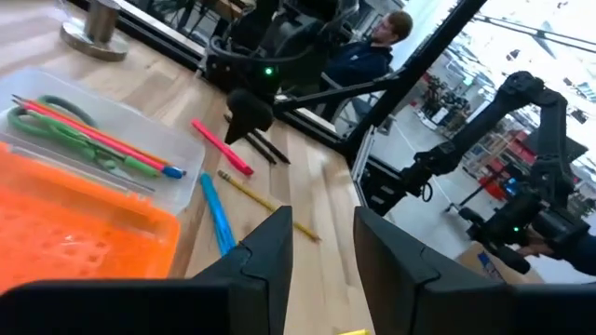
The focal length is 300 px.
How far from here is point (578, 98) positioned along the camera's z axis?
369.9 cm

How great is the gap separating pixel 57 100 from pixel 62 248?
207 millimetres

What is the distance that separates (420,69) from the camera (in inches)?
27.46

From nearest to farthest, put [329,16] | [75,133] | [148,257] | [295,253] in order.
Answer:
[148,257]
[75,133]
[329,16]
[295,253]

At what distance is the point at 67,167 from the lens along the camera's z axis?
0.280 meters

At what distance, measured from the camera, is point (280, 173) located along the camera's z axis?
22.11 inches

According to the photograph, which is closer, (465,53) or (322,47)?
(322,47)

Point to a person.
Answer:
[378,37]

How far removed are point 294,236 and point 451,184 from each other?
4.156m

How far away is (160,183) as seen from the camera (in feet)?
1.214

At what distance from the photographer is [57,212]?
27.1 centimetres

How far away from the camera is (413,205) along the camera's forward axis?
128.82 inches

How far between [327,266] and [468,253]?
298.4 centimetres

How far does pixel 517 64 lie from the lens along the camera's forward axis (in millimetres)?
4162

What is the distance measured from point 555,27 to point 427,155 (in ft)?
14.908

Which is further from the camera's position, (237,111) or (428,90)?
(428,90)

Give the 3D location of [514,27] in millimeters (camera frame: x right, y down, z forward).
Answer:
(2993, -1996, 4161)

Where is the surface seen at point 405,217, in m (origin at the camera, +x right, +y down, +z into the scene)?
(1.021, 0.456, 2.917)
